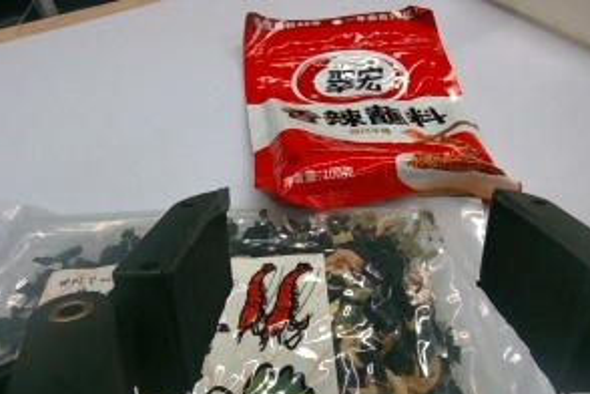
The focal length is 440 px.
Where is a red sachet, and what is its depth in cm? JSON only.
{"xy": [356, 99], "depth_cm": 30.7}
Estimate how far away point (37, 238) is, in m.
0.215
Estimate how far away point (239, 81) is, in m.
0.327
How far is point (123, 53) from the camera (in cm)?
35.0
